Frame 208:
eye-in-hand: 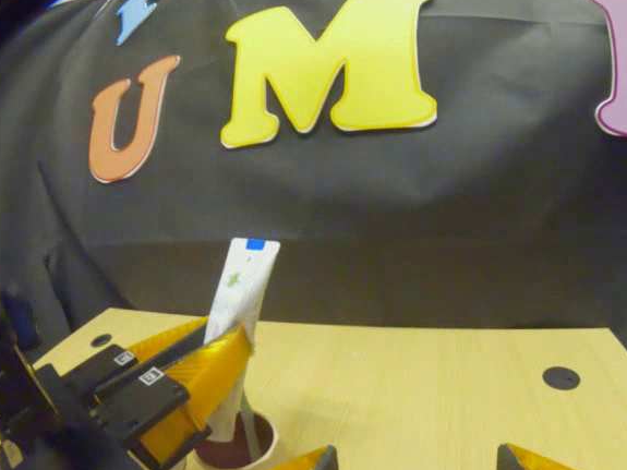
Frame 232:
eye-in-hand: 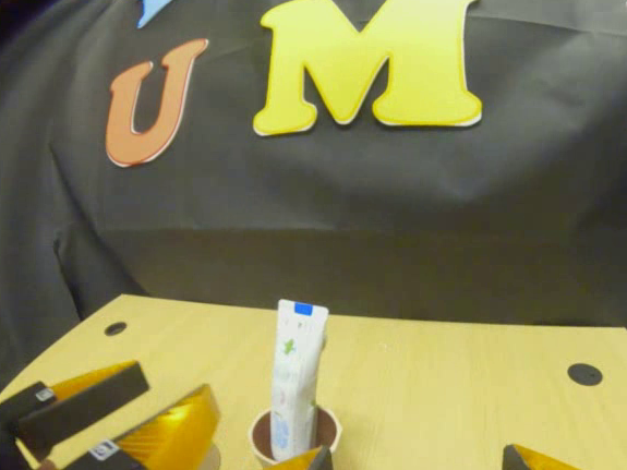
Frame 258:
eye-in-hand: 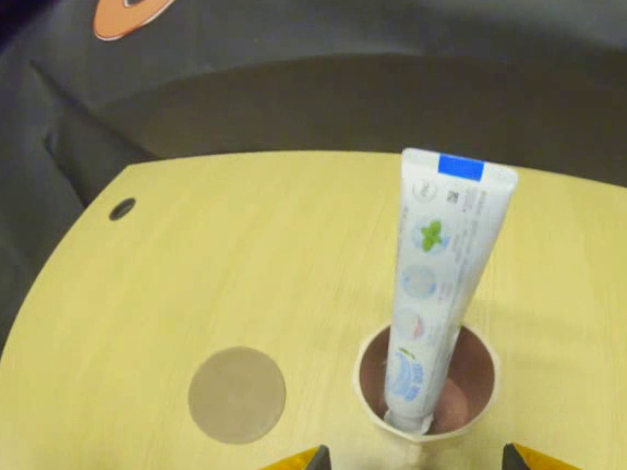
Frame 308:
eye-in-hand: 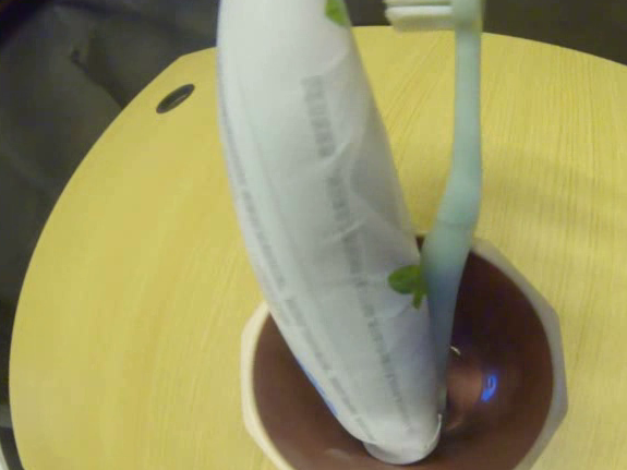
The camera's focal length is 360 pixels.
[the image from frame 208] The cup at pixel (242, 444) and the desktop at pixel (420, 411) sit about 0.19 m from each other.
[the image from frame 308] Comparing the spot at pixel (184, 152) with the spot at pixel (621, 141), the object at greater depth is the spot at pixel (184, 152).
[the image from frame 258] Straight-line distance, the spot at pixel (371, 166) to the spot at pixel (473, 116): 0.14 m.
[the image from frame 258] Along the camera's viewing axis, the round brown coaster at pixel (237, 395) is 0.26 m out.
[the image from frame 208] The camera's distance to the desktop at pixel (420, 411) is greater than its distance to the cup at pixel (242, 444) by 0.08 m.
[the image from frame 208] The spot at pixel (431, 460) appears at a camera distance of 0.25 m.
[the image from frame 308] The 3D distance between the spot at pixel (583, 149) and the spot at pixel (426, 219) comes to 0.12 m.
